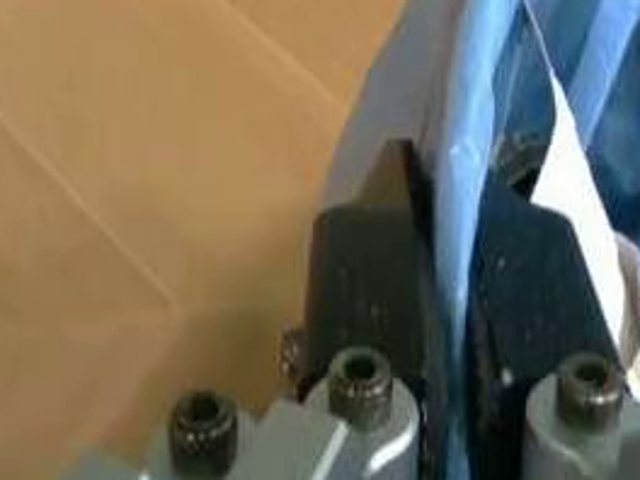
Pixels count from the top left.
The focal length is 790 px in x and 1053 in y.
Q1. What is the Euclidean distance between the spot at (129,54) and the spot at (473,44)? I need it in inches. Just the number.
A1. 16.1

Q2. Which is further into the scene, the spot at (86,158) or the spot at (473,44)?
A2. spot at (86,158)

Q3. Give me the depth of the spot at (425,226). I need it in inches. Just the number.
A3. 4.4

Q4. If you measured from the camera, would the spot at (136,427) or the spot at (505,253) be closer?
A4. spot at (505,253)

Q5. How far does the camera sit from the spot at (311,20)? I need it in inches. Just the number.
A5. 19.6

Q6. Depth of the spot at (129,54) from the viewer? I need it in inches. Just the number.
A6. 19.2

